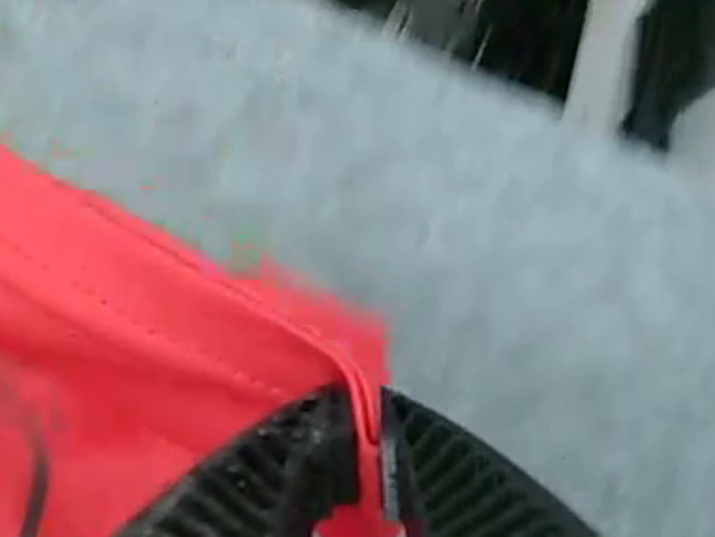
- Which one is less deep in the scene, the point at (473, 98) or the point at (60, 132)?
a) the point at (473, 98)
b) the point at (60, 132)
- b) the point at (60, 132)
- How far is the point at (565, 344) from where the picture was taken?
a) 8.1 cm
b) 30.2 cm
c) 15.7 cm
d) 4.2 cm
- b) 30.2 cm
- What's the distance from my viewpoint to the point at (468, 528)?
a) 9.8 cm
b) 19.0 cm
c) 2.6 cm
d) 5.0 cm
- a) 9.8 cm
